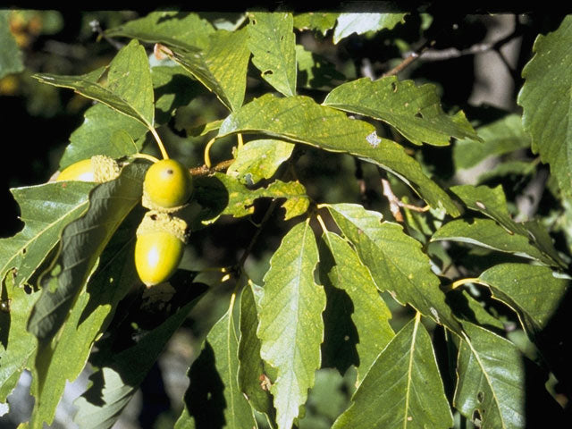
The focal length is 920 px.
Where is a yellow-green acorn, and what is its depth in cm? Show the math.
Location: (159, 247)
Edge pixels: (149, 286), (166, 213)
Apparent span = √((166 − 149)² + (286 − 213)²) = 75 px
Physical span ≈ 2.2 cm
Depth = focal length × physical span ÷ apparent span = 920 × 2.2 ÷ 75 = 27.0 cm
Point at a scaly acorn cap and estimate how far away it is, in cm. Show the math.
Location: (164, 225)
Edge pixels: (141, 221), (189, 231)
Apparent span = √((189 − 141)² + (231 − 221)²) = 49 px
Physical span ≈ 1.5 cm
Depth = focal length × physical span ÷ apparent span = 920 × 1.5 ÷ 49 = 28.2 cm
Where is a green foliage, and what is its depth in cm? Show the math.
Location: (402, 108)
Edge pixels: (334, 88), (475, 133)
Apparent span = √((475 − 334)² + (133 − 88)²) = 148 px
Physical span ≈ 4.8 cm
Depth = focal length × physical span ÷ apparent span = 920 × 4.8 ÷ 148 = 29.8 cm
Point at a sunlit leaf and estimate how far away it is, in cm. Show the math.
Location: (332, 138)
Edge pixels: (245, 105), (458, 210)
Apparent span = √((458 − 245)² + (210 − 105)²) = 237 px
Physical span ≈ 7.2 cm
Depth = focal length × physical span ÷ apparent span = 920 × 7.2 ÷ 237 = 27.9 cm
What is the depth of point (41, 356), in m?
0.231
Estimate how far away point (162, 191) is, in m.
0.264
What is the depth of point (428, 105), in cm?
30.8
